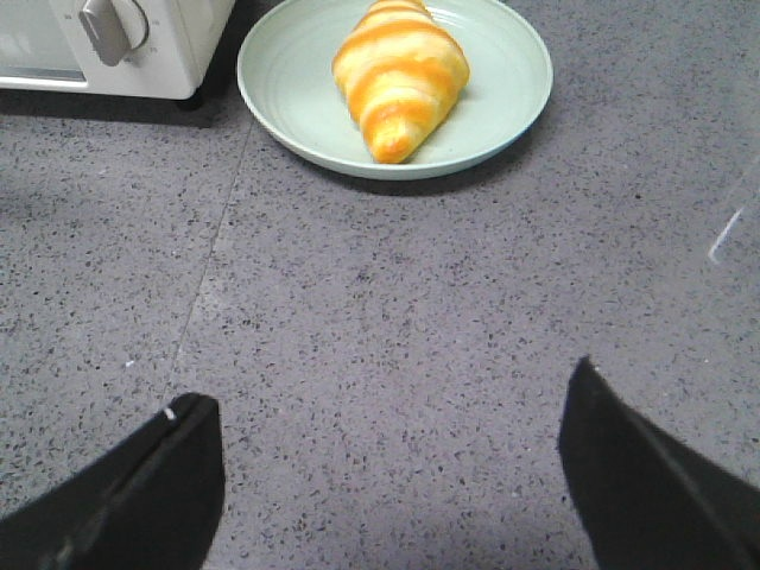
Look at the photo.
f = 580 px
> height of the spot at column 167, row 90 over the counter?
Approx. 3.3 cm.
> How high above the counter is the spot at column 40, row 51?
Approx. 5.1 cm.
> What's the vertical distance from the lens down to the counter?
Approx. 25.2 cm.
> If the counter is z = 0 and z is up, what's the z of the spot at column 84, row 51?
Approx. 5.6 cm.
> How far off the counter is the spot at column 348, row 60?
Approx. 3.6 cm.
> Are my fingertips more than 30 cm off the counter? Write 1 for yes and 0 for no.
0.
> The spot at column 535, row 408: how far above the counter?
Approx. 0.0 cm.
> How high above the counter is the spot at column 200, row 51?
Approx. 4.5 cm.
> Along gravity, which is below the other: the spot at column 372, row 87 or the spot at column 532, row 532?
The spot at column 532, row 532.
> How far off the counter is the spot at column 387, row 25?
Approx. 5.0 cm.
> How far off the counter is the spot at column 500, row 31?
Approx. 1.8 cm.
